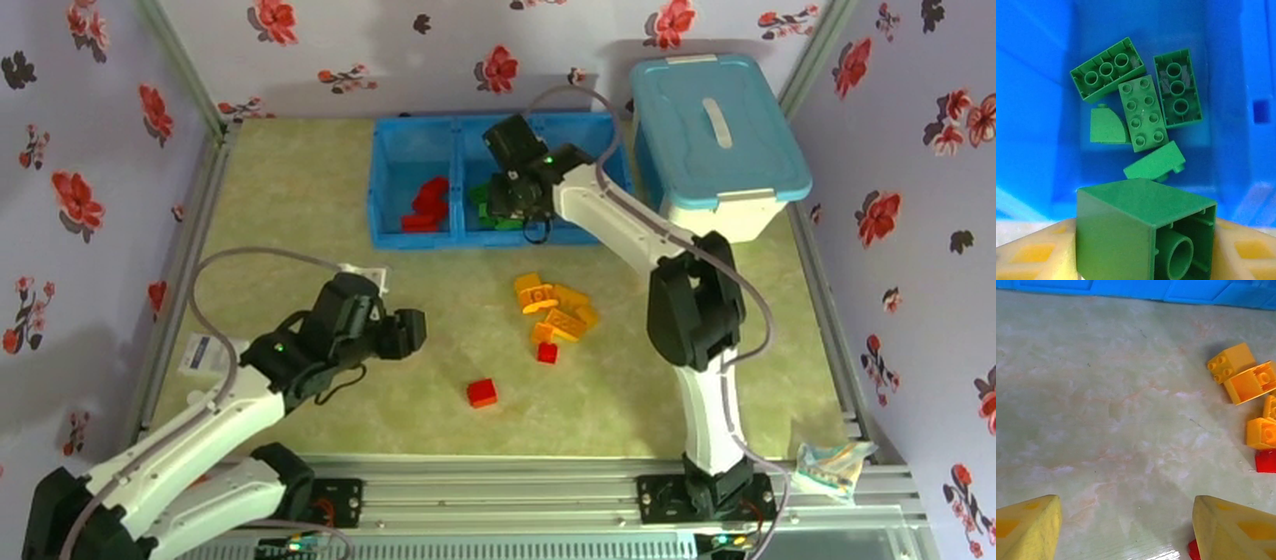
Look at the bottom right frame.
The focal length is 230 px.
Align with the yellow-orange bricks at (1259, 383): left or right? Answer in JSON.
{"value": "right"}
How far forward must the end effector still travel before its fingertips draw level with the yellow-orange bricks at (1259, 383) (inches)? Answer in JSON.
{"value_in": 7.0}
